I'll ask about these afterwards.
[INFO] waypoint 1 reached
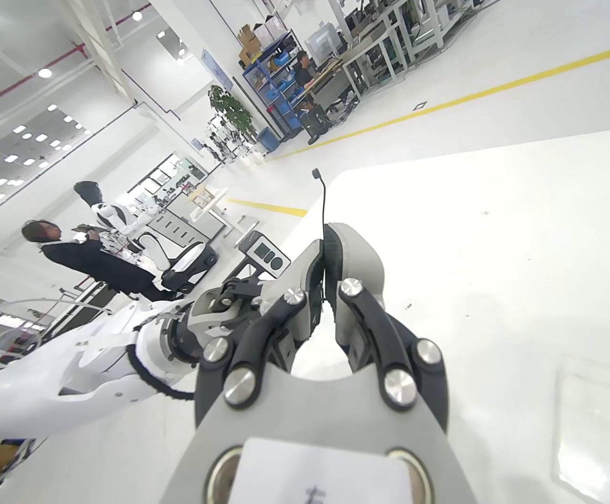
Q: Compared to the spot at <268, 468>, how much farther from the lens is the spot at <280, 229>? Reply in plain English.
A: by 2.34 meters
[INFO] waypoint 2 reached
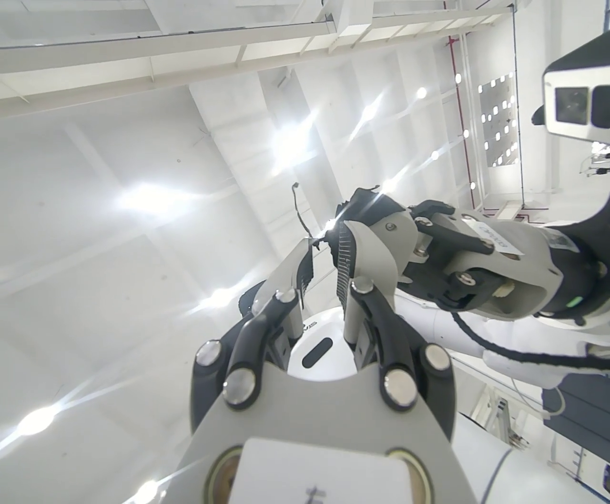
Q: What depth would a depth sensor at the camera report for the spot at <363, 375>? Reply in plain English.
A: Around 0.07 meters.
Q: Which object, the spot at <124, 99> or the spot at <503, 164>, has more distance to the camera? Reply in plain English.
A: My answer is the spot at <503, 164>.
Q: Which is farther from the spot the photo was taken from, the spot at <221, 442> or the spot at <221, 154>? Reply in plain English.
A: I think the spot at <221, 154>.
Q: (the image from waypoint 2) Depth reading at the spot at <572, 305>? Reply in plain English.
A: I'd say 0.16 meters.
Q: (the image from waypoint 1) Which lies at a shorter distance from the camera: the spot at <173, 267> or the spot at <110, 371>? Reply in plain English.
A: The spot at <110, 371> is in front.
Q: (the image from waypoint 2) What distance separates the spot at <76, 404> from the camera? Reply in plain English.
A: Looks like 1.84 meters.
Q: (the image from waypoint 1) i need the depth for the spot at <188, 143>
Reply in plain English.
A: That's 5.59 meters.
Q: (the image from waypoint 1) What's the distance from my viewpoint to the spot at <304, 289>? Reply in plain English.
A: Close to 0.09 meters.
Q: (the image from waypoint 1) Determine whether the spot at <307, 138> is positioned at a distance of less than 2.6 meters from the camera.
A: No
